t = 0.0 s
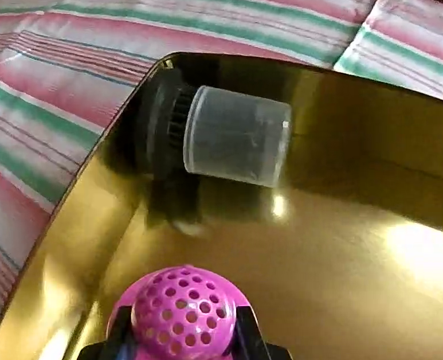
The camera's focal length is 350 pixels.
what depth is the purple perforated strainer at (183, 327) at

9.4 cm

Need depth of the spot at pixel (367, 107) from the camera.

15.9 cm

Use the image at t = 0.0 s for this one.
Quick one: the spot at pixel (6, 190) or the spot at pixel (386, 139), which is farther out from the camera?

the spot at pixel (6, 190)

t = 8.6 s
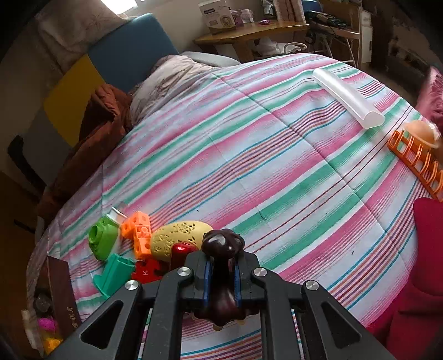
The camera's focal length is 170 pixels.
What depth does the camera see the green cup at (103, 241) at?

18.5 cm

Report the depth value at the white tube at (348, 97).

16.4 cm

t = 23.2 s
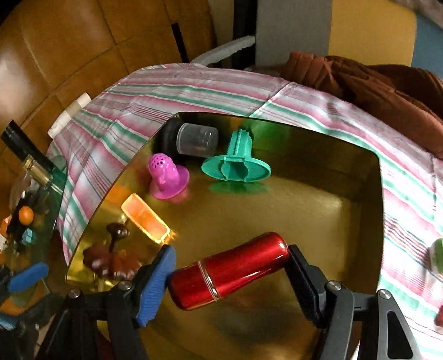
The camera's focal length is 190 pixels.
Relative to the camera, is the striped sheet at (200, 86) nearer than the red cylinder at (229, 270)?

no

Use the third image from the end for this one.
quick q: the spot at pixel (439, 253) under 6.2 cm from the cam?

no

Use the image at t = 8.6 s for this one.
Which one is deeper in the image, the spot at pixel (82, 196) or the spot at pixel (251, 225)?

the spot at pixel (82, 196)

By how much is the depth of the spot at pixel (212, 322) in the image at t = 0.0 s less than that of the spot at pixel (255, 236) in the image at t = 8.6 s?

6.1 cm

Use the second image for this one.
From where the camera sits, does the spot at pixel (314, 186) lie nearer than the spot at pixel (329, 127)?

yes

